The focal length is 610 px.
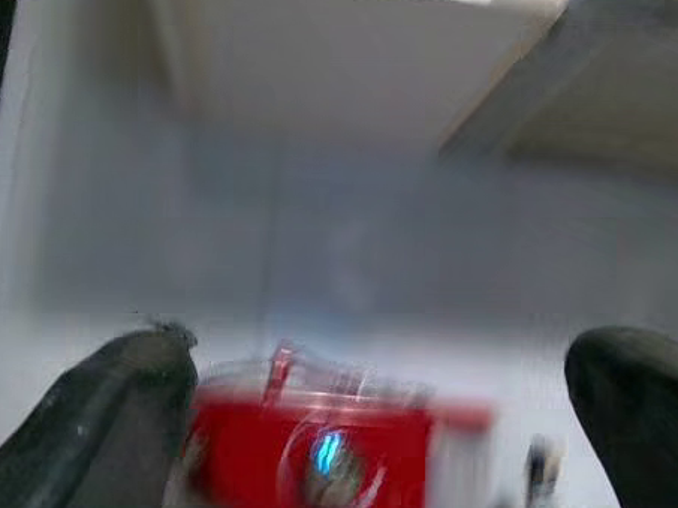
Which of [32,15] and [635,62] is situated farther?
[32,15]

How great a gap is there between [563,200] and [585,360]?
0.762 meters

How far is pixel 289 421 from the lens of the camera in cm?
44.0

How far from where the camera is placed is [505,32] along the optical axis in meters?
0.489

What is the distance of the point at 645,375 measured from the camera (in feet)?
0.259

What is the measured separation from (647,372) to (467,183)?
2.407 feet

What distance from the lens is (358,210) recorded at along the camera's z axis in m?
0.760

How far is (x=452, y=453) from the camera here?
18.17 inches

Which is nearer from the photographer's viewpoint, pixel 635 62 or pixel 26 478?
pixel 26 478

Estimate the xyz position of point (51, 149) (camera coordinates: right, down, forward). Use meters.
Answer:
(-0.314, -0.114, 0.669)

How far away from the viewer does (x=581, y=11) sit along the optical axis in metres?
0.472

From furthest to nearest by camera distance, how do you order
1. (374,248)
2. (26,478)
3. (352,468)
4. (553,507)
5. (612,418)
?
1. (374,248)
2. (553,507)
3. (352,468)
4. (612,418)
5. (26,478)

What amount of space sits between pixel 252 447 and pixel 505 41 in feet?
1.226

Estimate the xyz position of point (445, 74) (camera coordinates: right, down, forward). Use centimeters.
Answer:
(9.5, -16.1, 55.9)

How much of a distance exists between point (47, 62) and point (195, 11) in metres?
0.287

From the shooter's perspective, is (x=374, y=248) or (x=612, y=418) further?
(x=374, y=248)

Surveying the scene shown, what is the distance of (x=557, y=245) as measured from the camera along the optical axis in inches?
31.19

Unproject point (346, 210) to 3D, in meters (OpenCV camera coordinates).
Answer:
(0.009, -0.052, 0.757)

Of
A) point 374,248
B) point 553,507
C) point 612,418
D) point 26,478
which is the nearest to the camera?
point 26,478

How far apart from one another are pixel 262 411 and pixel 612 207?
1.931 feet

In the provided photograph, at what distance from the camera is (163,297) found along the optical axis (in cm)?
65.9

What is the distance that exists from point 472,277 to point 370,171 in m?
0.184

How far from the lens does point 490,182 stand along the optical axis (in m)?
0.799
